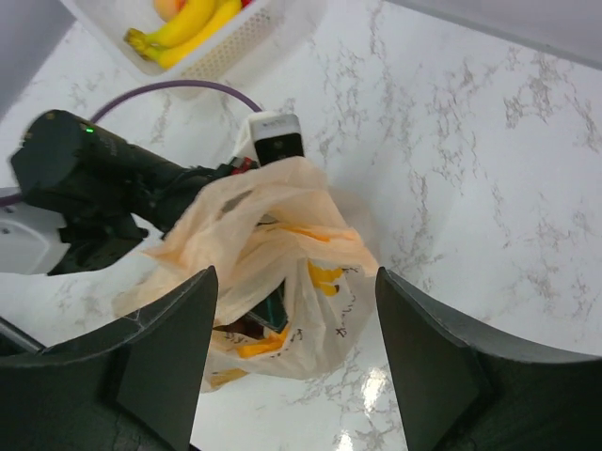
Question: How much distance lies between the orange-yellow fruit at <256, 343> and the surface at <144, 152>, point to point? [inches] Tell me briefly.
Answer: About 7 inches, straight-line.

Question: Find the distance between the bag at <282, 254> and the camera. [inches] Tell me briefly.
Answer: About 10 inches from the camera.

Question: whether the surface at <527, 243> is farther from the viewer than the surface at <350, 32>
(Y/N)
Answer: N

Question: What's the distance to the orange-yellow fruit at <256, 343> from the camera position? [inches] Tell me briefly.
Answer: Around 11 inches.

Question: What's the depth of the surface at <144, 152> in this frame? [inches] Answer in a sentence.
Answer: I'd estimate 12 inches.

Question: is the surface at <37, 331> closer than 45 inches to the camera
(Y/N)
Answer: Y

